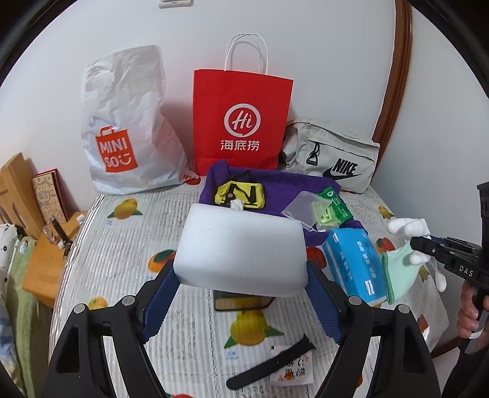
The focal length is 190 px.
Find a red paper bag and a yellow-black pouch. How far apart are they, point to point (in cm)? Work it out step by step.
Red paper bag: at (241, 122), depth ≈ 40.4 cm
Yellow-black pouch: at (240, 194), depth ≈ 41.4 cm
Difference in the image plane ≈ 17.0 cm
Depth difference = 41.4 - 40.4 = 1.0 cm
Straight-line distance = sqrt(difference in the image plane^2 + depth difference^2) = sqrt(17.0^2 + 1.0^2) = 17.0 cm
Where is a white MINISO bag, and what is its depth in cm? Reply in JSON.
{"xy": [128, 129], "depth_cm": 27.5}
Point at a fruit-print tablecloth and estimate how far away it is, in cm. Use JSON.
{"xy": [122, 245], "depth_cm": 30.4}
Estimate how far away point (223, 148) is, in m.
0.444
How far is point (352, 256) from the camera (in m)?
0.277
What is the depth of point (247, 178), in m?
0.438
